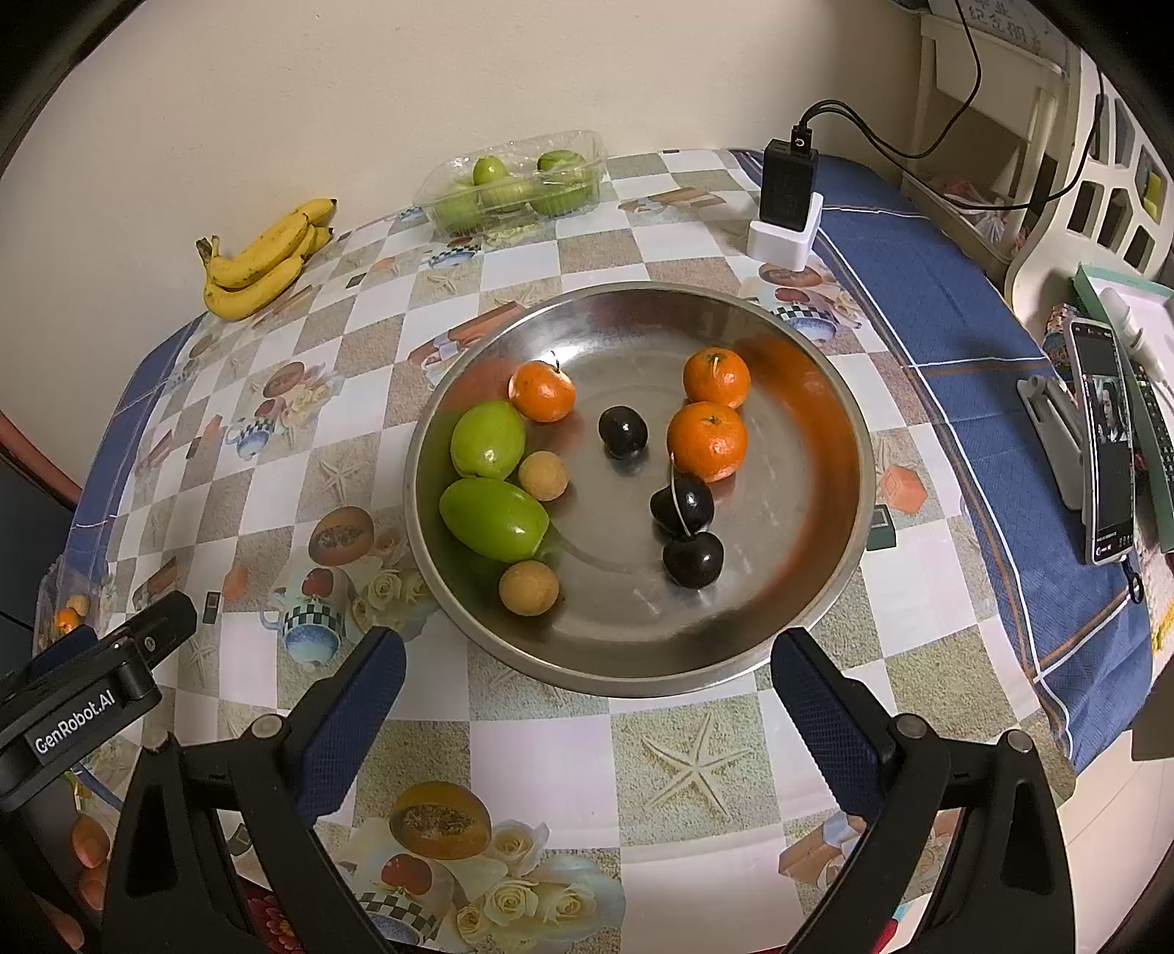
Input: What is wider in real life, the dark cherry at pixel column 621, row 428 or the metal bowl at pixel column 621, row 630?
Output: the metal bowl
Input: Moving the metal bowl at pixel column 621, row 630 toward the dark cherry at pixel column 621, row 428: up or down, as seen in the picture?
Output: up
